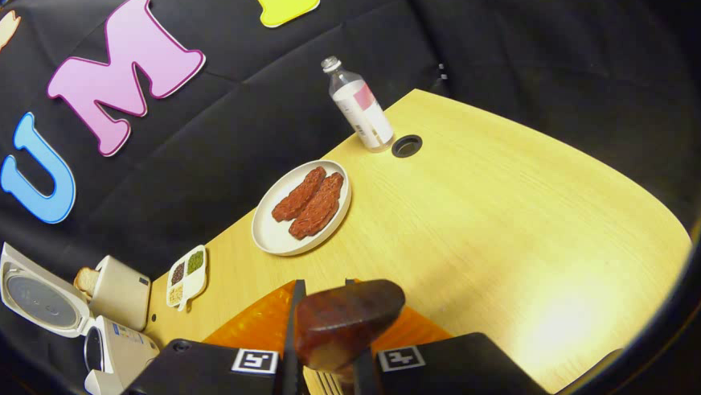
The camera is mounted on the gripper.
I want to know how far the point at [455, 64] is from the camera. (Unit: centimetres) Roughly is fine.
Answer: 63
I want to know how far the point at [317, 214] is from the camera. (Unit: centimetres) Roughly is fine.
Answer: 38
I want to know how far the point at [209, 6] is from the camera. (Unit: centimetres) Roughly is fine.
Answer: 34
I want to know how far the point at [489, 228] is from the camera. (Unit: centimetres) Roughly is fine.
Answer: 25
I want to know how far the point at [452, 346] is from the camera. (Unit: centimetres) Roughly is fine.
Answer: 8
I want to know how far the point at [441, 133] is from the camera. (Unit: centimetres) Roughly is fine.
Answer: 38
